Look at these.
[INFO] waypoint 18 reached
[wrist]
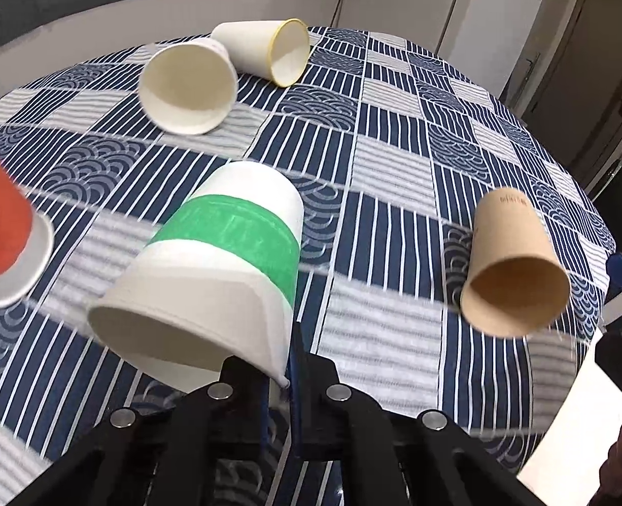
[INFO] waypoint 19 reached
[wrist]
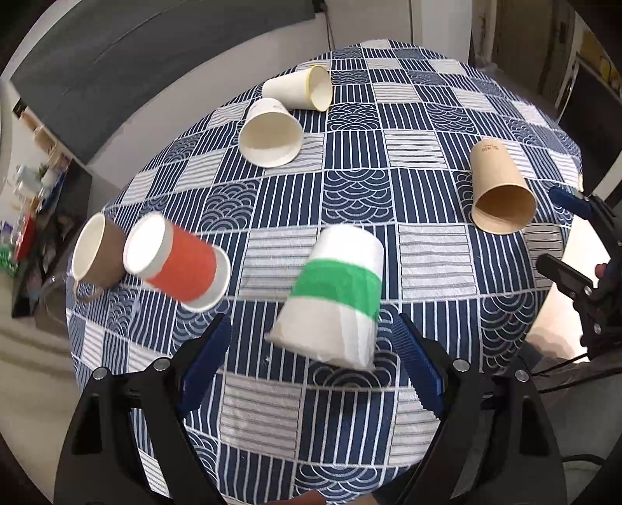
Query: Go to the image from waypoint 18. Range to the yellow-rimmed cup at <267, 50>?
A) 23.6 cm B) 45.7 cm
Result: A
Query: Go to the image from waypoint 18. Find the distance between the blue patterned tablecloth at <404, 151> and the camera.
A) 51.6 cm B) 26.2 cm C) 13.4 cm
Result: B
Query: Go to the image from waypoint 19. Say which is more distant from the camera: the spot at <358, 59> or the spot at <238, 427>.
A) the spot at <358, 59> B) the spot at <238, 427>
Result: A
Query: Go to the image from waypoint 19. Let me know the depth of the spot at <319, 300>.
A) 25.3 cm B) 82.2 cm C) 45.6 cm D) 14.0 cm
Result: D
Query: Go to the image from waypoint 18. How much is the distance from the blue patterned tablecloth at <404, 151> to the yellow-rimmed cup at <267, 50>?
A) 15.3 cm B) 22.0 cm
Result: A
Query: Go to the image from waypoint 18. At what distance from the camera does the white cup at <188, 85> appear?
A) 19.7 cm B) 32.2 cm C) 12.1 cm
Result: A
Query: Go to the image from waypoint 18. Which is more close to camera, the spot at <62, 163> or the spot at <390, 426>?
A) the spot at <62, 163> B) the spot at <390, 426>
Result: B
